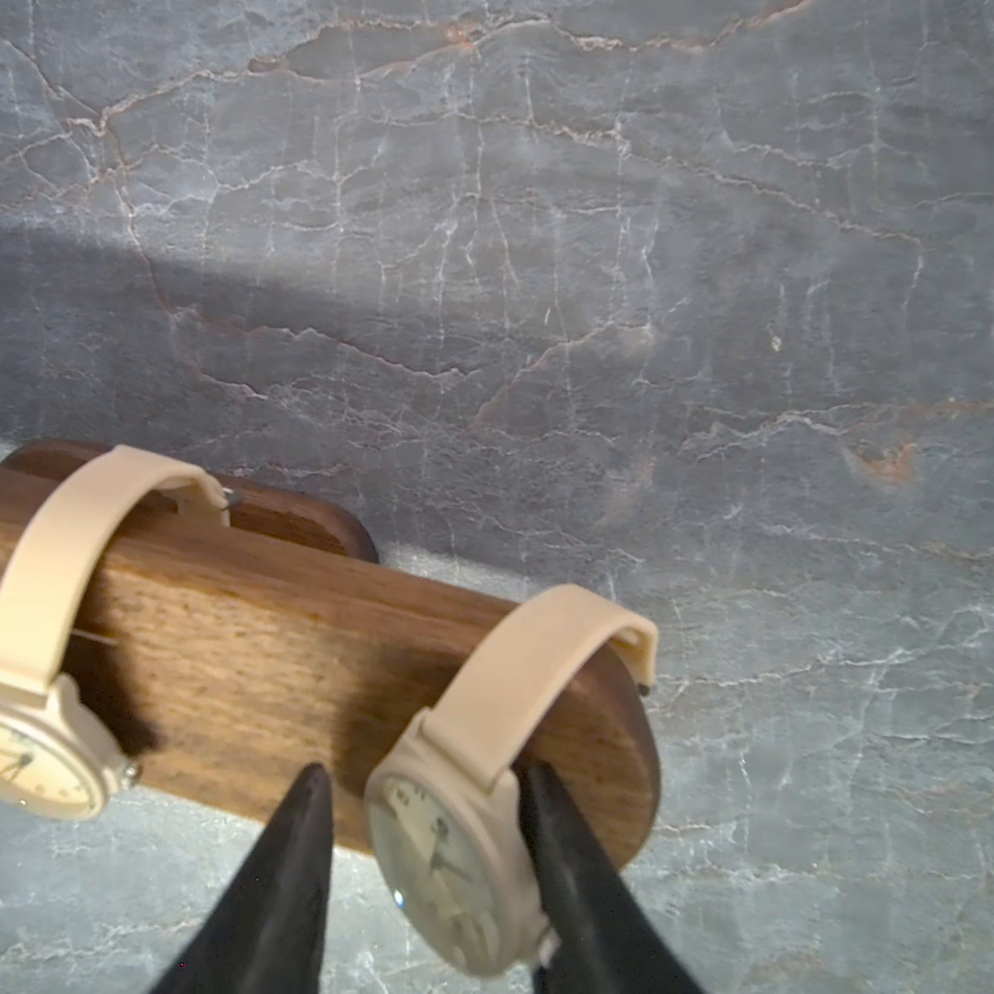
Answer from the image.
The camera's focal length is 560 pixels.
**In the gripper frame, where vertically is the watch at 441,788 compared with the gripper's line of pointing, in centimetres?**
2.1 cm up

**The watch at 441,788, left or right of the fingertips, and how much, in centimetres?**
0.2 cm to the right

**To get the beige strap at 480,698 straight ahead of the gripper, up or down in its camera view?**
up

